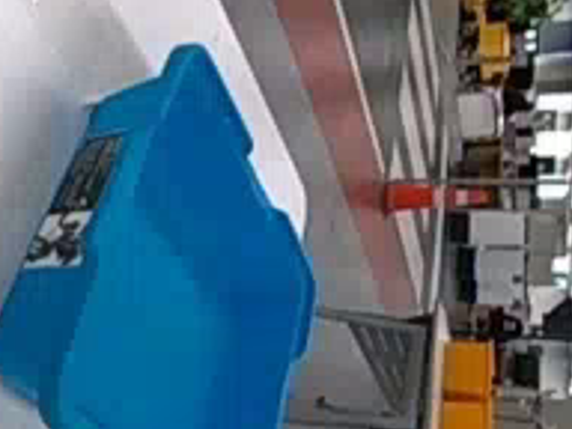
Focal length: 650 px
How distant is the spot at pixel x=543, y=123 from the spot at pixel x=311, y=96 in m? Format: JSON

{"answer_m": 6.57}

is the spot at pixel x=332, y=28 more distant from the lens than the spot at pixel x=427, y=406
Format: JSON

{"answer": true}

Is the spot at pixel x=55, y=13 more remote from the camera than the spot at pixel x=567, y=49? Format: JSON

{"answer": false}

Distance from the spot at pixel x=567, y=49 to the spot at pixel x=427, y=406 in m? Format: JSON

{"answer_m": 8.72}

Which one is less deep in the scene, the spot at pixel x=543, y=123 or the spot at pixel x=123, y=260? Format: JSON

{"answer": "spot at pixel x=123, y=260"}

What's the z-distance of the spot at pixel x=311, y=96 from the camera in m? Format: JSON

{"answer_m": 3.47}

